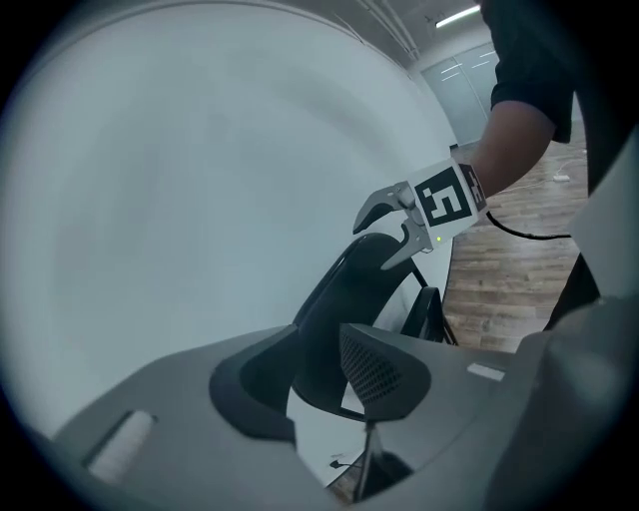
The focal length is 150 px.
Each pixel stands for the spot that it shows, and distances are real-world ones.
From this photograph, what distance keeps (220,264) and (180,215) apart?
0.097 meters

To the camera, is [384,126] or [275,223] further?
[384,126]

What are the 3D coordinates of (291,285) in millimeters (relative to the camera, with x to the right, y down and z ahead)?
(-49, 62, 269)

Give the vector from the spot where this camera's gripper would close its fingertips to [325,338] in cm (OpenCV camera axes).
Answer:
(0.9, 12.5, 17.5)

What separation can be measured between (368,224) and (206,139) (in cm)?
32.2

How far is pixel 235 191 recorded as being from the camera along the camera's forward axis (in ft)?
0.713

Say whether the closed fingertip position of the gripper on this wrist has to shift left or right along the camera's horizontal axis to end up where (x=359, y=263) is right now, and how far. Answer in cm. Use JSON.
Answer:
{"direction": "right", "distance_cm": 8.6}

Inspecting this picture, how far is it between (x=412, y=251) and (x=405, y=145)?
0.752 meters

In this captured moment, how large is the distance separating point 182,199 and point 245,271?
0.150 meters

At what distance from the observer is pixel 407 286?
506 mm

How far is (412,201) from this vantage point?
0.159m

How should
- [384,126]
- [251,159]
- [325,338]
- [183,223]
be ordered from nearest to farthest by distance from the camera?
[183,223]
[251,159]
[325,338]
[384,126]

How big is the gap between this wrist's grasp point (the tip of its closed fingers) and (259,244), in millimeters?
180

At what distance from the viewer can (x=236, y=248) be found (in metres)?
0.220

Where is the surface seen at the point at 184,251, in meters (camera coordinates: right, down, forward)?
(-0.194, -0.001, 0.177)

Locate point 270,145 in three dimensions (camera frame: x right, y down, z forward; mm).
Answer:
(-91, -205, 247)

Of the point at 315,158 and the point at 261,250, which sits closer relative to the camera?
the point at 261,250

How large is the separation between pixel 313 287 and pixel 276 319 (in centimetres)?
9.2

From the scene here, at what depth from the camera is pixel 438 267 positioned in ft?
2.513

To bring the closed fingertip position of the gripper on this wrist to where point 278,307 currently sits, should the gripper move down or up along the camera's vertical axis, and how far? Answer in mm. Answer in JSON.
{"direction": "down", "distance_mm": 46}

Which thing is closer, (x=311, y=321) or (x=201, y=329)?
(x=201, y=329)

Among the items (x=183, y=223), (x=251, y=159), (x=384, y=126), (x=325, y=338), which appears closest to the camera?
(x=183, y=223)

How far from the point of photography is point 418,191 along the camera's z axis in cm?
14.6

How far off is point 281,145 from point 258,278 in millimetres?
259

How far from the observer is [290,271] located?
269 millimetres

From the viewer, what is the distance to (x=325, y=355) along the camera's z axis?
0.284 meters

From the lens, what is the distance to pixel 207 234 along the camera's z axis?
196 millimetres
